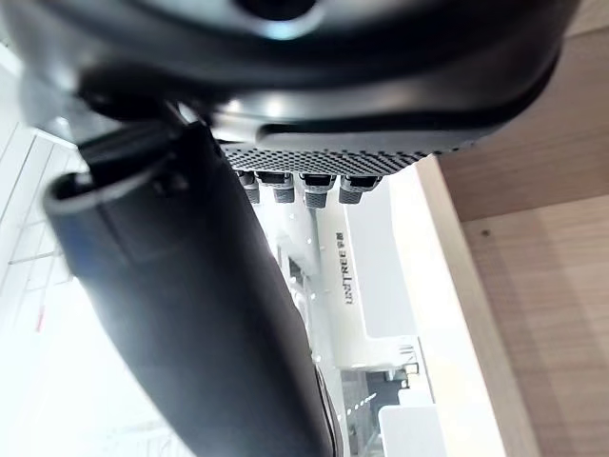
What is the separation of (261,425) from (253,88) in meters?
0.075

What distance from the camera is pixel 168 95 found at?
0.050 m

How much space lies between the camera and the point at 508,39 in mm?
44

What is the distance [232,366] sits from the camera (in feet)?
0.208

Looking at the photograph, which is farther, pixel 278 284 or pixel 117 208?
pixel 278 284

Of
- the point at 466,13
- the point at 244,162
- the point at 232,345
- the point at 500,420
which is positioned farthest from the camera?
the point at 500,420

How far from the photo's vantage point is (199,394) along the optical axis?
0.208 ft

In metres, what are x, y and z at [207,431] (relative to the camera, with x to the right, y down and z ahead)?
(-0.024, 0.047, 0.067)

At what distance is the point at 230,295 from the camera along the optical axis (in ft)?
0.197

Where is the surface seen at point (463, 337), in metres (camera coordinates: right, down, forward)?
(0.085, 0.060, 0.160)

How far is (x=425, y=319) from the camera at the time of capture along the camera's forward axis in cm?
18.9

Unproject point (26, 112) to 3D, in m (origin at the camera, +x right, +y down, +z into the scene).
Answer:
(-0.048, -0.020, 0.048)

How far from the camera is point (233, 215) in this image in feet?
0.199

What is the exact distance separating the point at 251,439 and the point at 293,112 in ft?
0.251

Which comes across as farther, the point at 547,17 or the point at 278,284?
the point at 278,284

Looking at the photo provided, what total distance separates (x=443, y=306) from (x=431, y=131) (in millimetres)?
143

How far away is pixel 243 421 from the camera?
0.068 meters

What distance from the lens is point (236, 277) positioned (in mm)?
61

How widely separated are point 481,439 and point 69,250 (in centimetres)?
19.5

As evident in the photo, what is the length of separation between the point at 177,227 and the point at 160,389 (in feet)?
0.121

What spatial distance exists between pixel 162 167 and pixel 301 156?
0.039 m

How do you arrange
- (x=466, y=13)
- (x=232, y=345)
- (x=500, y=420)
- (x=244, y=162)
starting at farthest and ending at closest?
(x=500, y=420)
(x=244, y=162)
(x=232, y=345)
(x=466, y=13)
